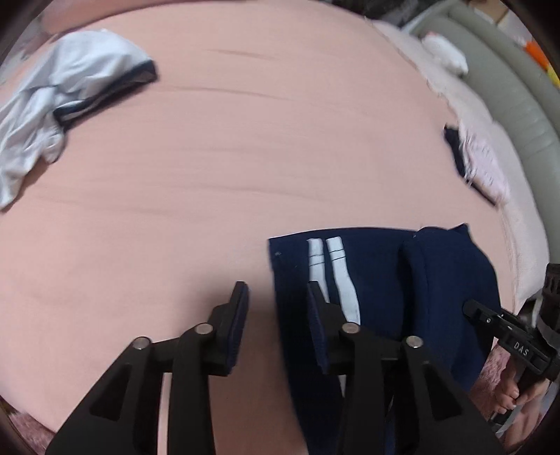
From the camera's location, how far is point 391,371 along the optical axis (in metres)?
0.067

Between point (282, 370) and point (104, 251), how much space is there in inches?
6.84

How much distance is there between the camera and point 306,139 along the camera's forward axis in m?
0.221

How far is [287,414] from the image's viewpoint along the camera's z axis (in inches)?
5.28

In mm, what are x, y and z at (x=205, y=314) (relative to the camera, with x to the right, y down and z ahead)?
(-51, 59, 149)

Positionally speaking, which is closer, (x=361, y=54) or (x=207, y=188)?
(x=207, y=188)

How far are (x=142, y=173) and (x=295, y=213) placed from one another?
14.6 cm

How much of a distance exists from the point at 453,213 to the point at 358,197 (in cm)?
19.6

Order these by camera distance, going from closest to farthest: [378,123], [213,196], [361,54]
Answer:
[213,196] → [378,123] → [361,54]

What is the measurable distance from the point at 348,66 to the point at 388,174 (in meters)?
0.266

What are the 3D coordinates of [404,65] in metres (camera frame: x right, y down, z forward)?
(0.409, -0.530, 0.447)

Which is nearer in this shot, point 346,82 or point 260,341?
point 260,341

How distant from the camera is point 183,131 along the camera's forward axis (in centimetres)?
19.2

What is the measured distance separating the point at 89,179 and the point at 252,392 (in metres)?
0.241

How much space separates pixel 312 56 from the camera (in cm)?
29.9

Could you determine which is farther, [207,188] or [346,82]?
[346,82]

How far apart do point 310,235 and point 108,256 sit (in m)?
0.170

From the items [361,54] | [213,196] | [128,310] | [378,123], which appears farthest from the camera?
[361,54]

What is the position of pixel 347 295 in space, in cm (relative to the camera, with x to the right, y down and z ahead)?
(5.6, 4.7, 15.7)

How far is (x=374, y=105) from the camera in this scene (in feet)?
0.935

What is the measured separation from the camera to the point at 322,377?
0.448 ft

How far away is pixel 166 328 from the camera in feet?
0.456

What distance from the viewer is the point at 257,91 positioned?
23.1 centimetres
